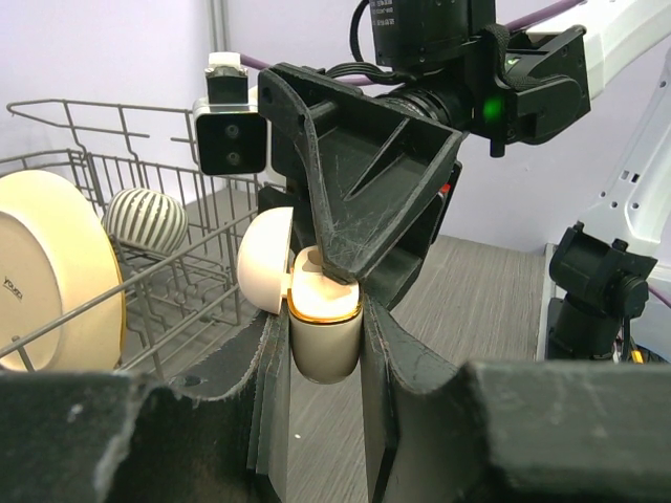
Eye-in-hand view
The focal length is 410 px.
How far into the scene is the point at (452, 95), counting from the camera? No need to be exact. Approximately 25 centimetres.
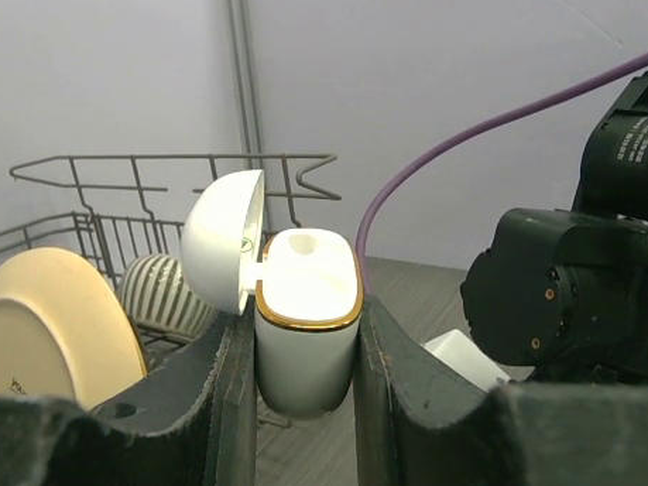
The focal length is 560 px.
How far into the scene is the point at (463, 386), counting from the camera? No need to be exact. Approximately 8 centimetres.
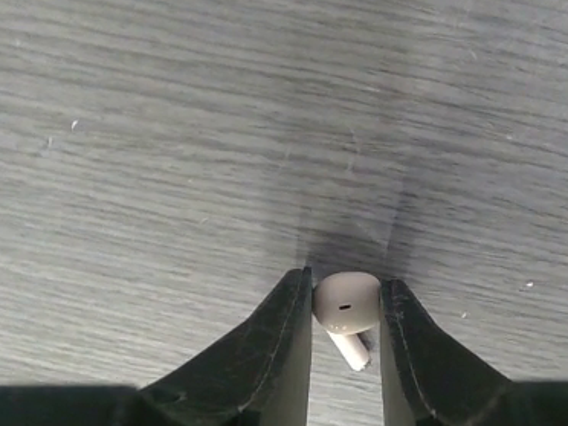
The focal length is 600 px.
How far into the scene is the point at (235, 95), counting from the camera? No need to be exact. Approximately 13 centimetres.
